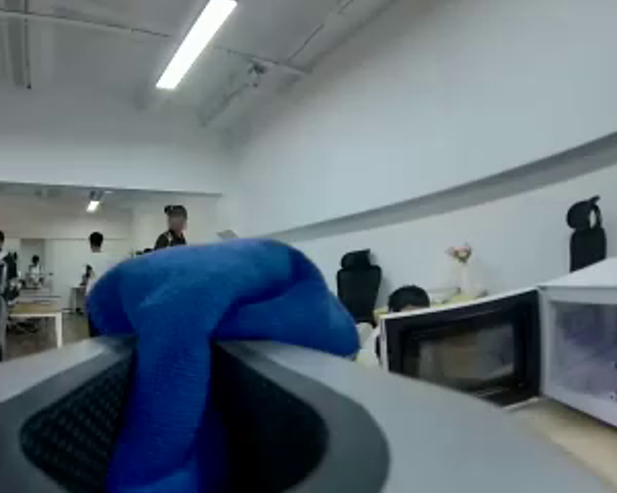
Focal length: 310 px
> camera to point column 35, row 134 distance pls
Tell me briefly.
2.30 metres.
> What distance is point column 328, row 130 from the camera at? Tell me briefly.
3.00 metres, roughly.
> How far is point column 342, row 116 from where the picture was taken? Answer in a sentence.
Point column 342, row 116 sits about 2.86 metres away.
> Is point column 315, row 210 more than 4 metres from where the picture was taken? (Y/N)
N
